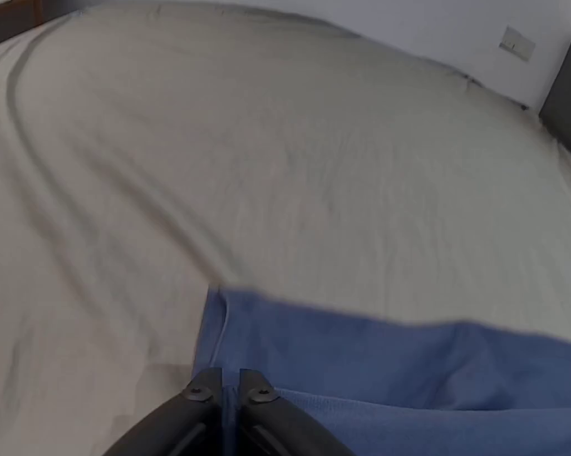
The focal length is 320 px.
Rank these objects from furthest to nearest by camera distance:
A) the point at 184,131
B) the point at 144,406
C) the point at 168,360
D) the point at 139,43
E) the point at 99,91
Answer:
the point at 139,43 → the point at 99,91 → the point at 184,131 → the point at 168,360 → the point at 144,406

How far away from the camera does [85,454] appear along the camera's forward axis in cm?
11.9

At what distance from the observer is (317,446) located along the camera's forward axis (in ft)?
0.209

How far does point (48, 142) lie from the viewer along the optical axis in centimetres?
28.2

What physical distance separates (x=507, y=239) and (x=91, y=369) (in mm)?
463

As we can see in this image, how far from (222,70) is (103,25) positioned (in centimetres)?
51.2

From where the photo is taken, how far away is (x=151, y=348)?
17.4 centimetres

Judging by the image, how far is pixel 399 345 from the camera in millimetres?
210

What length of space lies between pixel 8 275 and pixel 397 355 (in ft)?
0.953

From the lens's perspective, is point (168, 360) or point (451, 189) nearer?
point (168, 360)

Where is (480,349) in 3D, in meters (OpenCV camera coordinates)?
(0.161, 0.096, 0.218)

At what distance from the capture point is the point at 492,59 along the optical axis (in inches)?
42.27

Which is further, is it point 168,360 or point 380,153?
point 380,153

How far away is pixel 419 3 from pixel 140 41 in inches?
41.73

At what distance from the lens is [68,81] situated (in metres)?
0.393

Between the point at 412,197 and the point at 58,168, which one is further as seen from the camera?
the point at 412,197

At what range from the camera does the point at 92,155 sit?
0.281 metres

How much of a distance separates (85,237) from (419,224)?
321mm

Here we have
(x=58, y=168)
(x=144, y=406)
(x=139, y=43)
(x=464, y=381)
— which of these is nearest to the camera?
(x=144, y=406)

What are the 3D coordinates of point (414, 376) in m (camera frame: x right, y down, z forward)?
(0.093, 0.102, 0.196)

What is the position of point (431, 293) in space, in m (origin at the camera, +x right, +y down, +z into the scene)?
(0.131, 0.057, 0.263)

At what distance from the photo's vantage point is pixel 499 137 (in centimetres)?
65.5

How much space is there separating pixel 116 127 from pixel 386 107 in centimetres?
46.0
